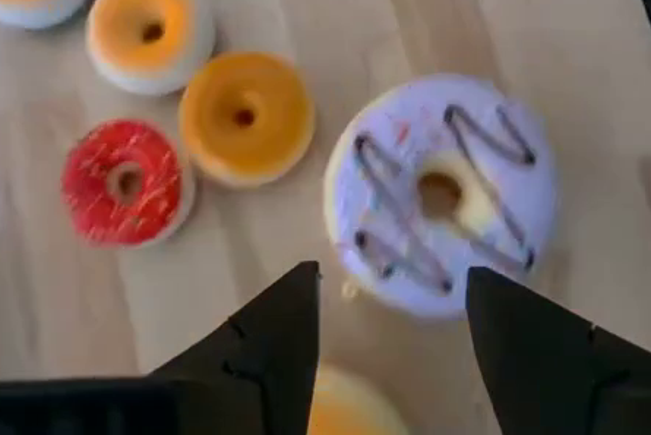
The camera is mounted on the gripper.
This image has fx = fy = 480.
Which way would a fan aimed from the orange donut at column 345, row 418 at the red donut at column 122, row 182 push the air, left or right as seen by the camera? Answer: left
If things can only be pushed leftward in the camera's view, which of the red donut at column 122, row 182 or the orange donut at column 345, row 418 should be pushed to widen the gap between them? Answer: the red donut
